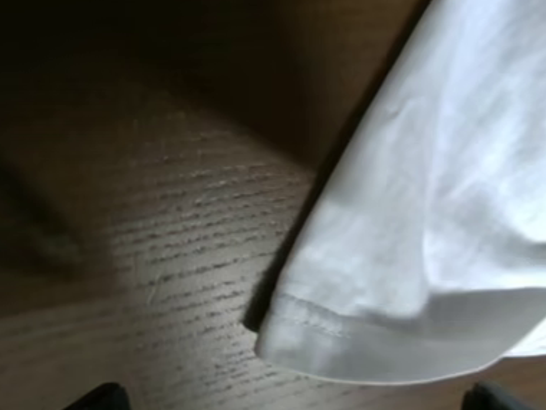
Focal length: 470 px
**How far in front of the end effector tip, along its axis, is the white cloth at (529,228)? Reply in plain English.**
Projected onto the approach axis, the distance from the fingertips to the white cloth at (529,228) comes to 74 mm.

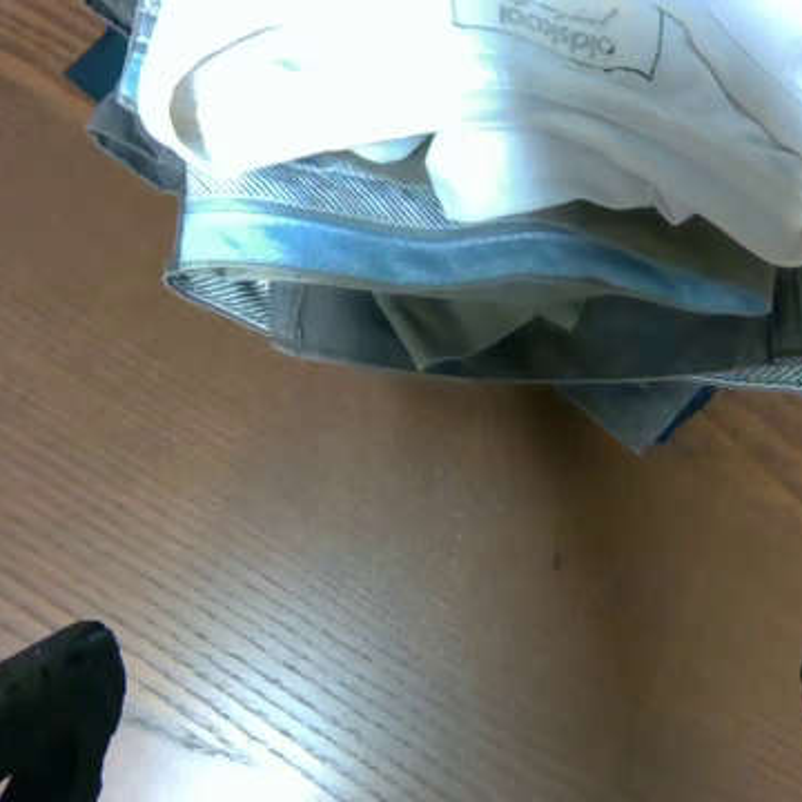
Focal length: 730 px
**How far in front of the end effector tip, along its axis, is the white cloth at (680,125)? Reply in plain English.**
Projected onto the approach axis, the distance from the fingertips to the white cloth at (680,125) comes to 127 mm.

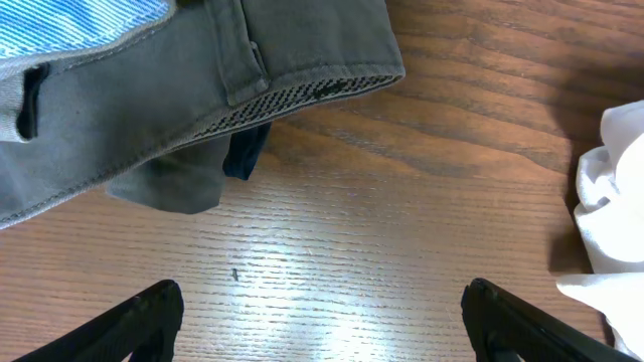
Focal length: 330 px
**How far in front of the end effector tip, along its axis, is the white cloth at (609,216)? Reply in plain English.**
Projected onto the approach axis, the distance from the fingertips to the white cloth at (609,216) comes to 74 mm.

